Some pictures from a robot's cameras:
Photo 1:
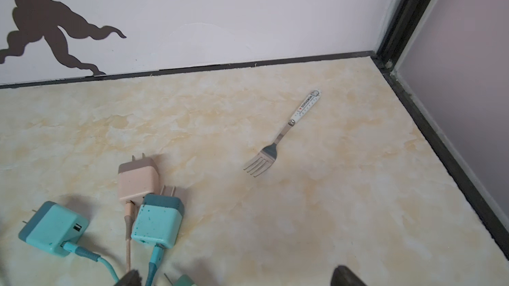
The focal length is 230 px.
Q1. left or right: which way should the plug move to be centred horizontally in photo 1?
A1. right

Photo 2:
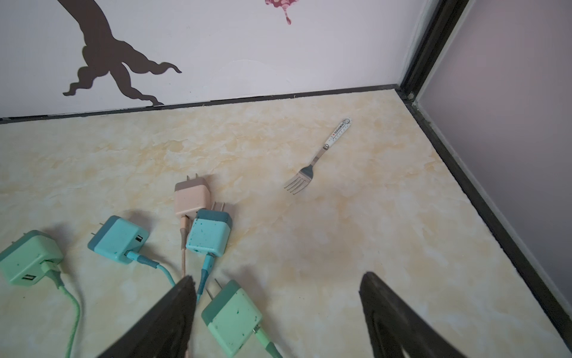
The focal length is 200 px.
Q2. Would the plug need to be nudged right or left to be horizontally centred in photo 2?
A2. right

